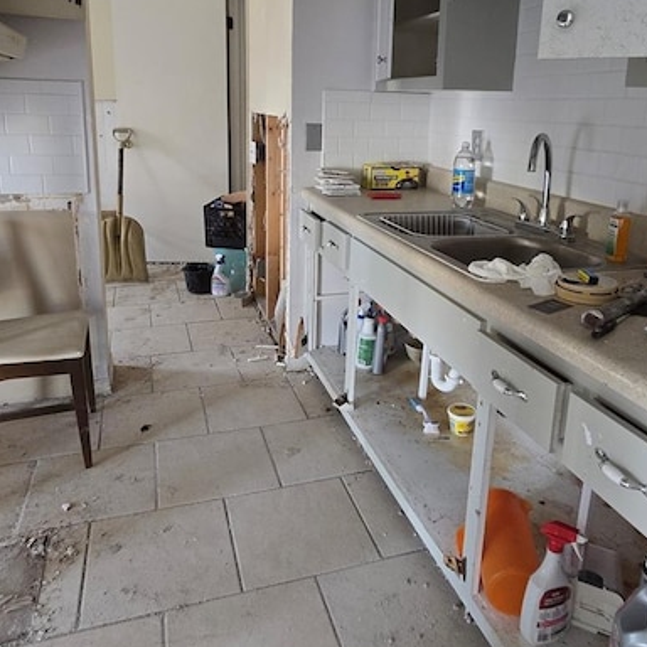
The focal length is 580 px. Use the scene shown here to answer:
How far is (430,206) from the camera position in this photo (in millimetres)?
2403

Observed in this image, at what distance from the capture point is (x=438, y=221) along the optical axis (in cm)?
226

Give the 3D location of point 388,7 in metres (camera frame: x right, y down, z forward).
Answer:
(0.28, -1.37, 2.35)

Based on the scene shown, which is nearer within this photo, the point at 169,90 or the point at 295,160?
the point at 295,160

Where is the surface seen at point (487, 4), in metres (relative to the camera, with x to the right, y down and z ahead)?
(0.60, -1.16, 1.95)

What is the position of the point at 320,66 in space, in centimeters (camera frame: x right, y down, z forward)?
(-1, -123, 265)

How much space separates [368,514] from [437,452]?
326 millimetres

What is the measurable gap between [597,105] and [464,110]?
84 centimetres

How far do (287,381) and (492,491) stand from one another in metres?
1.41

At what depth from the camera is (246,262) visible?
4.28 m

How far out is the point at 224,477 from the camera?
7.68ft

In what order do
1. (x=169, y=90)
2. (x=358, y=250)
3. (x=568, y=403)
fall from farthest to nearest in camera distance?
1. (x=169, y=90)
2. (x=358, y=250)
3. (x=568, y=403)

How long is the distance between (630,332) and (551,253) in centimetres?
74

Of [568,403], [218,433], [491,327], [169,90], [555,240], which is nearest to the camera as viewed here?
[568,403]

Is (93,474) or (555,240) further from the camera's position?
(93,474)

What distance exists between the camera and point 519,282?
4.70 feet

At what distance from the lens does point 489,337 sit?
4.58 ft

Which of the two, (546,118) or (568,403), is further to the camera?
(546,118)

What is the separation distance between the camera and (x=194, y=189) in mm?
4724

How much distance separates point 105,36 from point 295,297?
3350mm

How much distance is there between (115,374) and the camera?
305 cm

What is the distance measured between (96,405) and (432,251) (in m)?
1.85

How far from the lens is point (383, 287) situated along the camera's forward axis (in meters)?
2.01
